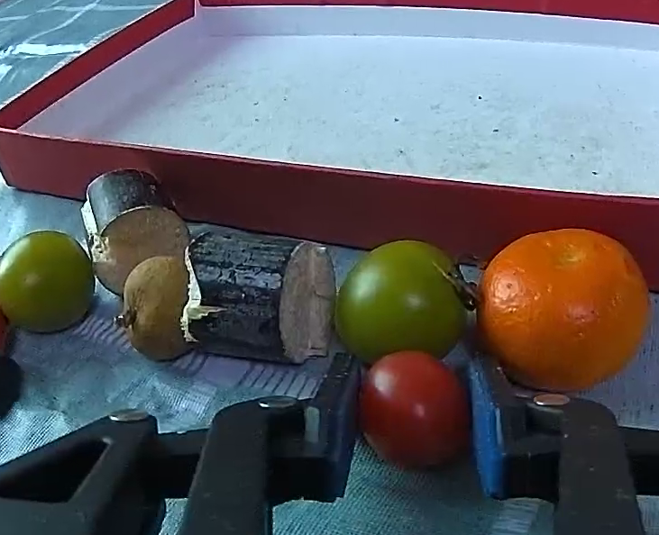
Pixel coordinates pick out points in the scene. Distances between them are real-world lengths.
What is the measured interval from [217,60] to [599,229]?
0.27m

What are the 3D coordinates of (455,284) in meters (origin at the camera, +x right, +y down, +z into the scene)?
(0.031, 0.004, 0.167)

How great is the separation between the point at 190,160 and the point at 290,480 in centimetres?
15.2

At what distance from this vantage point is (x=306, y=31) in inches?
15.20

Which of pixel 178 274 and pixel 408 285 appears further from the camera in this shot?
pixel 178 274

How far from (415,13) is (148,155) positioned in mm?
192

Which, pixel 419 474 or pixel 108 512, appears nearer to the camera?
pixel 108 512

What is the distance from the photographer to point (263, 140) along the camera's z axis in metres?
0.29

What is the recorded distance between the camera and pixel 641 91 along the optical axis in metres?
0.28

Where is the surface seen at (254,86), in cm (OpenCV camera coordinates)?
(-4.0, -9.3, 34.0)

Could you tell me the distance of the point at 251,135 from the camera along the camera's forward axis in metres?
0.30

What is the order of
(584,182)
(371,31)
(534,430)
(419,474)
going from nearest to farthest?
(534,430)
(419,474)
(584,182)
(371,31)

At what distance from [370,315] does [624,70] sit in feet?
0.70

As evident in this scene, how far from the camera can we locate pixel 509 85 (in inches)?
11.81

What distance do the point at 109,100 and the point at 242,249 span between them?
8.53 inches

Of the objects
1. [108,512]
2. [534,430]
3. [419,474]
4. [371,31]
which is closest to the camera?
[108,512]

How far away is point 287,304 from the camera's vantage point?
0.18m

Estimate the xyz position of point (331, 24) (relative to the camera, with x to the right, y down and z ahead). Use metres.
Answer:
(-0.001, -0.142, 0.378)

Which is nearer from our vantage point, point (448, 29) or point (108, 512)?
point (108, 512)

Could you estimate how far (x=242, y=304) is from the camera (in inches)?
6.88

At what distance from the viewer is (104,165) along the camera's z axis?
252 millimetres

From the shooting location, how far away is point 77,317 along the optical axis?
0.21 m

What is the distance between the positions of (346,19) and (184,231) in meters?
0.21
